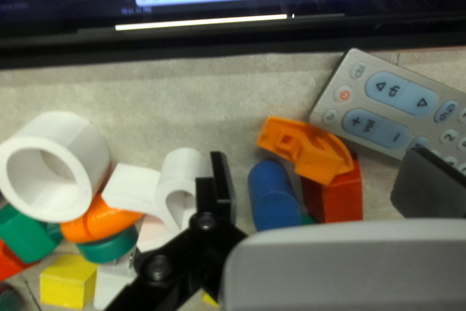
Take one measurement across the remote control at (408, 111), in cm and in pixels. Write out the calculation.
Real span: about 4.9 cm
Edge pixels: (391, 156), (423, 77)
Span in the image = sqrt((423 - 391)^2 + (156 - 77)^2) = 85 px
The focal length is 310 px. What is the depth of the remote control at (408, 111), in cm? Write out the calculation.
Distance from the camera = focal length * real span / span in the image = 310 * 4.9 / 85 = 17.9 cm
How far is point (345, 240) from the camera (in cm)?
7.8
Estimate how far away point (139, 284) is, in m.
0.096
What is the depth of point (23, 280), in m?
0.316
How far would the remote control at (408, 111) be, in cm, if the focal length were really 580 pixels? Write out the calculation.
Distance from the camera = focal length * real span / span in the image = 580 * 4.9 / 85 = 33.4 cm
